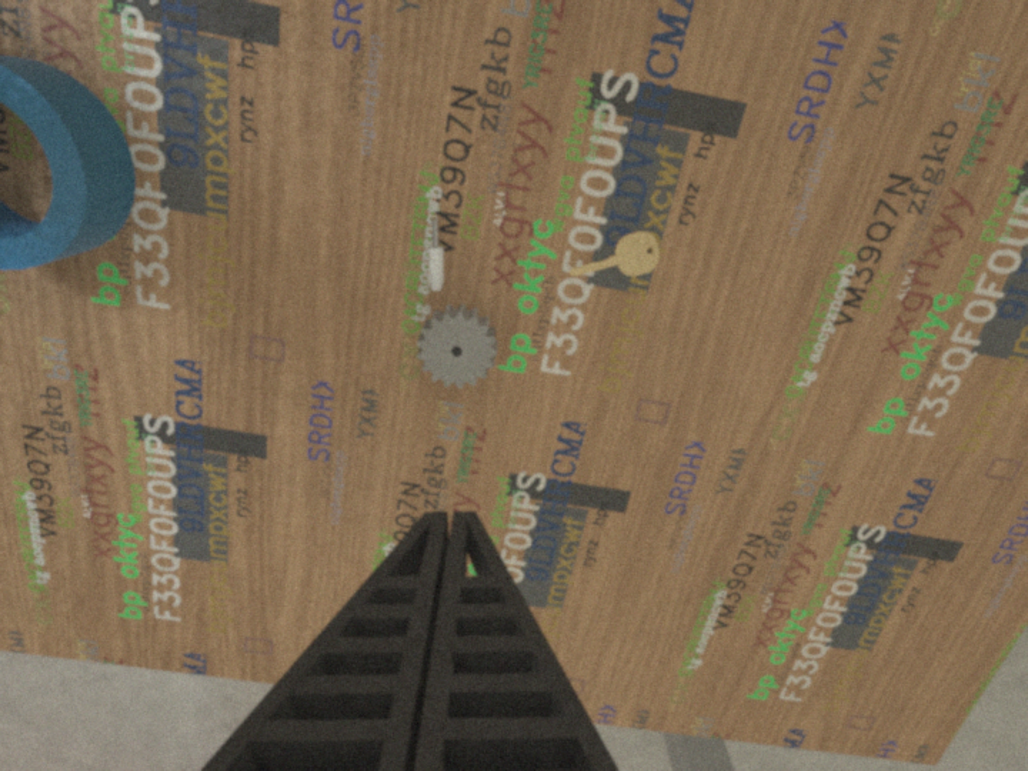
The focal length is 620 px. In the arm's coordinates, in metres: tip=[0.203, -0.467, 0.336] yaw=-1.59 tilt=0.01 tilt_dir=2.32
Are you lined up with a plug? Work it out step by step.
Plug: pixel (436, 260)
Spot straight below the gripper: (492, 240)
Error right in the picture ≈ -0.035 m
Error up in the picture ≈ -0.011 m
Picture right, in the arm's axes = (cos(yaw), sin(yaw)) = (cos(-1.59), sin(-1.59)) = (-0.019, -1.000)
Picture up, in the arm's axes = (-sin(yaw), cos(yaw)) = (1.000, -0.019)
Move = error right * picture right + error up * picture up = -0.035 * (-0.019, -1.000) + (-0.011) * (1.000, -0.019) = (-0.010, 0.035) m
Target = tip + move = (0.203, -0.467) + (-0.010, 0.035) = (0.193, -0.432) m
Distance to move = sqrt((-0.010)^2 + 0.035^2) = 0.036 m
Lined up (within 0.02 m)? 0.036 >= 0.02, so no
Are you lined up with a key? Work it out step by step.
Key: pixel (627, 256)
Spot straight below the gripper: (492, 240)
Error right in the picture ≈ 0.085 m
Error up in the picture ≈ -0.009 m
Picture right, in the arm's axes = (cos(yaw), sin(yaw)) = (cos(-1.59), sin(-1.59)) = (-0.019, -1.000)
Picture up, in the arm's axes = (-sin(yaw), cos(yaw)) = (1.000, -0.019)
Move = error right * picture right + error up * picture up = 0.085 * (-0.019, -1.000) + (-0.009) * (1.000, -0.019) = (-0.011, -0.085) m
Target = tip + move = (0.203, -0.467) + (-0.011, -0.085) = (0.192, -0.552) m
Distance to move = sqrt((-0.011)^2 + (-0.085)^2) = 0.086 m
Lined up (within 0.02 m)? 0.086 >= 0.02, so no
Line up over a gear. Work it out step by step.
Gear: pixel (457, 346)
Spot straight below the gripper: (492, 240)
Error right in the picture ≈ -0.022 m
Error up in the picture ≈ -0.062 m
Picture right, in the arm's axes = (cos(yaw), sin(yaw)) = (cos(-1.59), sin(-1.59)) = (-0.019, -1.000)
Picture up, in the arm's axes = (-sin(yaw), cos(yaw)) = (1.000, -0.019)
Move = error right * picture right + error up * picture up = -0.022 * (-0.019, -1.000) + (-0.062) * (1.000, -0.019) = (-0.062, 0.023) m
Target = tip + move = (0.203, -0.467) + (-0.062, 0.023) = (0.141, -0.444) m
Distance to move = sqrt((-0.062)^2 + 0.023^2) = 0.066 m
Lined up to begin with (within 0.02 m)? 0.066 >= 0.02, so no
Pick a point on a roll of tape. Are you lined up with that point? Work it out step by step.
Roll of tape: pixel (74, 162)
Spot straight below the gripper: (492, 240)
Error right in the picture ≈ -0.216 m
Error up in the picture ≈ 0.050 m
Picture right, in the arm's axes = (cos(yaw), sin(yaw)) = (cos(-1.59), sin(-1.59)) = (-0.019, -1.000)
Picture up, in the arm's axes = (-sin(yaw), cos(yaw)) = (1.000, -0.019)
Move = error right * picture right + error up * picture up = -0.216 * (-0.019, -1.000) + 0.050 * (1.000, -0.019) = (0.054, 0.215) m
Target = tip + move = (0.203, -0.467) + (0.054, 0.215) = (0.257, -0.252) m
Distance to move = sqrt(0.054^2 + 0.215^2) = 0.222 m
Lined up (within 0.02 m)? 0.222 >= 0.02, so no
